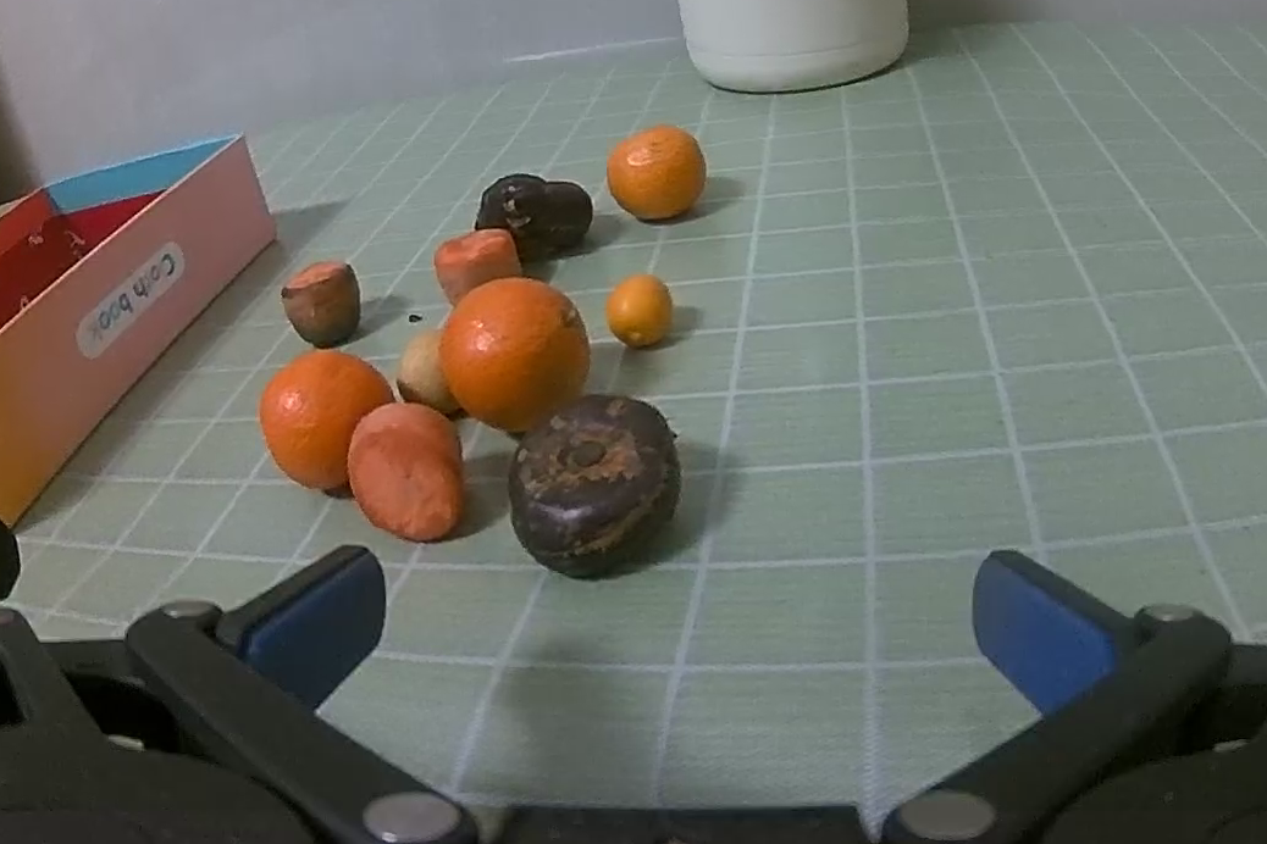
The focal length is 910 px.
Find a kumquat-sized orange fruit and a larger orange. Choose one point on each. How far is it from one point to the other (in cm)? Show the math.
Kumquat-sized orange fruit: pixel (640, 310), depth ≈ 27.0 cm
Larger orange: pixel (516, 354), depth ≈ 23.0 cm
Difference in the image plane ≈ 3.2 cm
Depth difference = 27.0 − 23.0 = 4.0 cm
Total distance = √(difference in the image plane² + depth difference²) = √(3.2² + 4.0²) = 5.1 cm
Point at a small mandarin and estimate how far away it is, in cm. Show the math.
Position in the image: (656, 173)
Edge pixels: (607, 174), (706, 174)
Span in the image = 706 − 607 = 99 px
Actual span ≈ 3.8 cm
Distance = focal length × actual span ÷ span in the image = 910 × 3.8 ÷ 99 = 34.9 cm
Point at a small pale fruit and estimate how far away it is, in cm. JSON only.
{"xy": [427, 370], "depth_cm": 25.3}
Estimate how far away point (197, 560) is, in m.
0.23
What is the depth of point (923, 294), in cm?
27.5
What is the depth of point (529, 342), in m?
0.23
